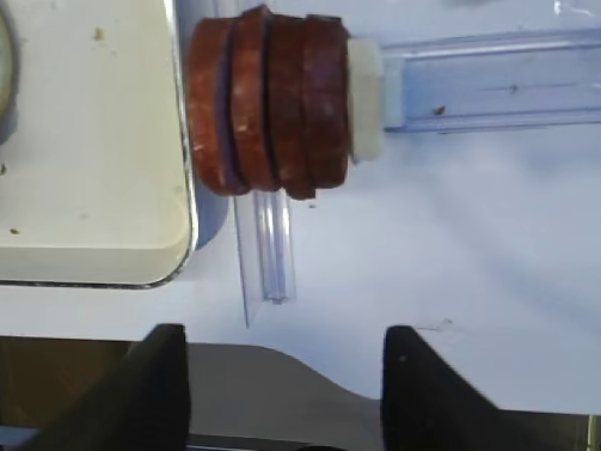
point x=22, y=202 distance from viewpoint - 28.0 centimeters
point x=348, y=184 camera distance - 24.9 centimeters
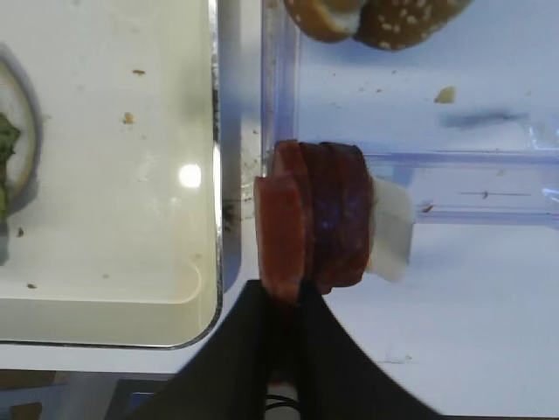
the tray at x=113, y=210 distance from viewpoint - 21.2 centimeters
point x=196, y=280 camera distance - 22.5 centimeters
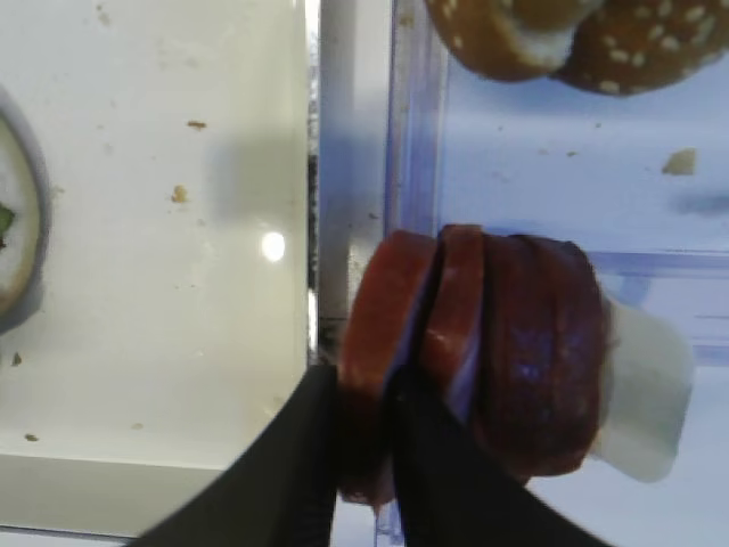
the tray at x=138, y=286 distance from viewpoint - 17.7 centimeters
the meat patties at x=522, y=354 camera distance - 11.6 centimeters
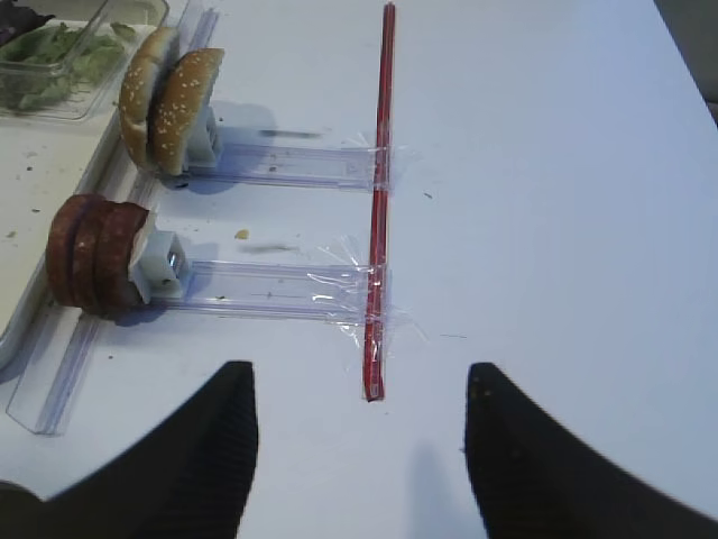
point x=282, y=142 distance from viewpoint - 41.8 centimeters
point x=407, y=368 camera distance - 31.1 centimeters
